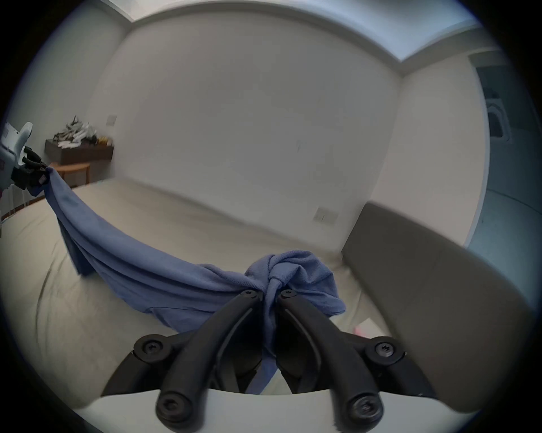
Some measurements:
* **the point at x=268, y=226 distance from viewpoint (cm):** 117.7
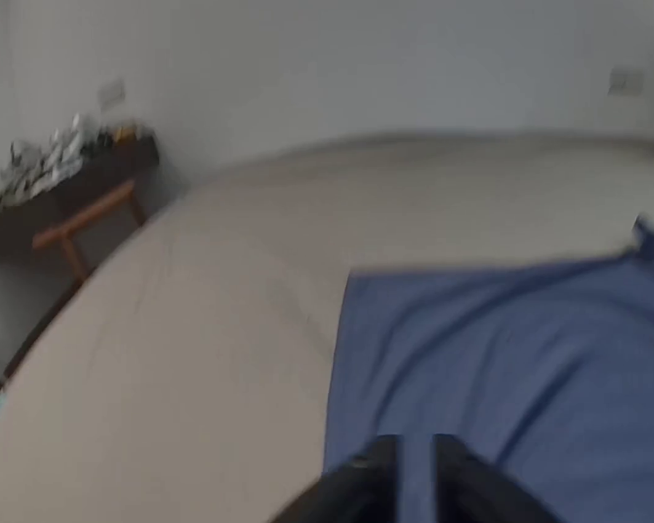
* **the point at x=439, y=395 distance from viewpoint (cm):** 31.1
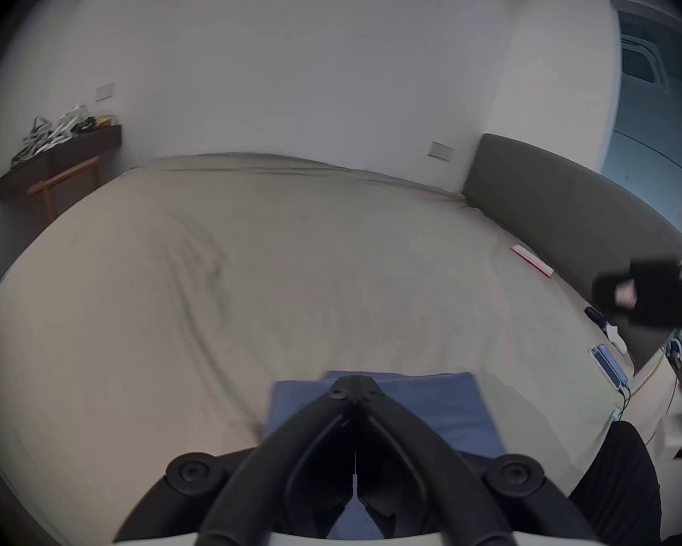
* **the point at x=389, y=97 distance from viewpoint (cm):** 103.7
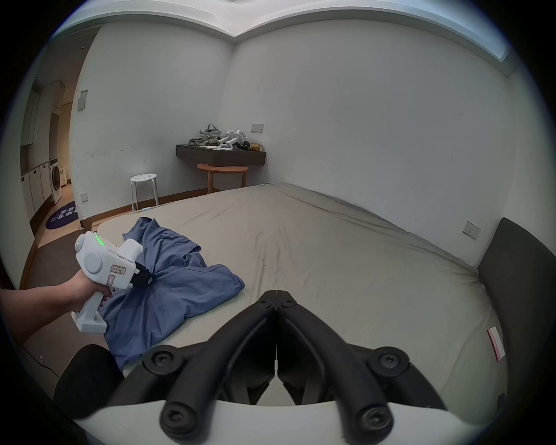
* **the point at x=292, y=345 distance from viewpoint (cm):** 7.0
